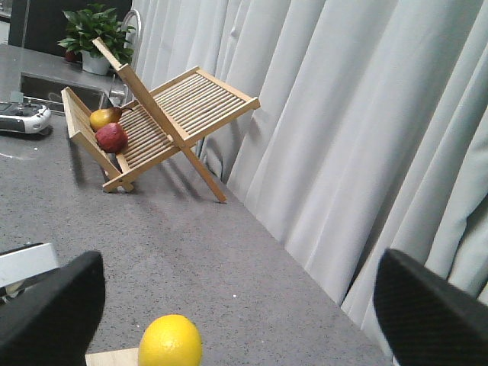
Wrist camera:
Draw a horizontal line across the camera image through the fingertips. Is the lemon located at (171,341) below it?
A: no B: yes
B
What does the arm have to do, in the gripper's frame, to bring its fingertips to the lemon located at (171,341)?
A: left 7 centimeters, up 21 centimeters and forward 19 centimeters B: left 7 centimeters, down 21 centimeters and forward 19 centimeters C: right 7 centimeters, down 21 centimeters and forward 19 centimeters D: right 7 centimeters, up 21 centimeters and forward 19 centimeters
B
